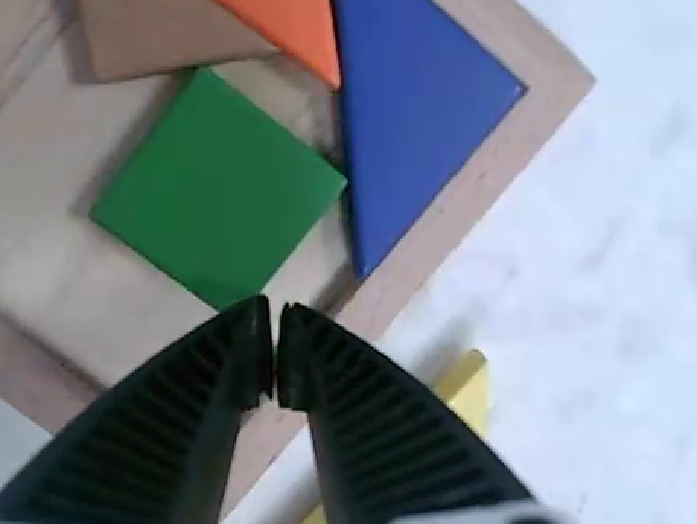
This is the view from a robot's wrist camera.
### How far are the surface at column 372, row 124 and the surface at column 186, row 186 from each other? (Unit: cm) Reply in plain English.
Roughly 3.7cm.

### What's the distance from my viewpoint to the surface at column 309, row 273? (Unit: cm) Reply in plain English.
Looks like 14.0cm.

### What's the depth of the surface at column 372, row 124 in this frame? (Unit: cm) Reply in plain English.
Estimated at 12.9cm.

